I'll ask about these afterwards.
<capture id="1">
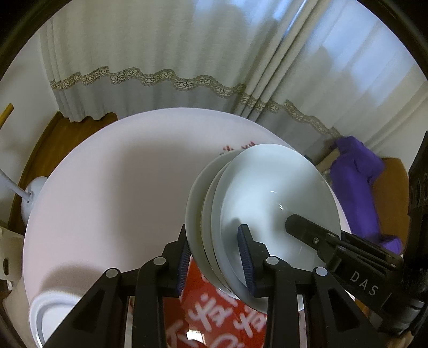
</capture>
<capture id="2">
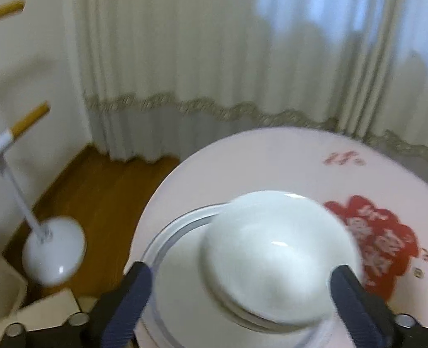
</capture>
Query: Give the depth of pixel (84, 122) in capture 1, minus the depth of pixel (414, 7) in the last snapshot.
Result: 363 millimetres
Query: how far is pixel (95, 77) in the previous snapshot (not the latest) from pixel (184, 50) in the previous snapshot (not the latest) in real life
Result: About 558 millimetres
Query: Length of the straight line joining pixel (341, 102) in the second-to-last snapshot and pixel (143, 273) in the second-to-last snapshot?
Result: About 1134 millimetres
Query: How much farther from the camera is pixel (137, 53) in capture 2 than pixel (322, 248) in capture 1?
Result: 980 millimetres
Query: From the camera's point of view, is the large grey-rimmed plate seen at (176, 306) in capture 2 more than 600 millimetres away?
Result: No
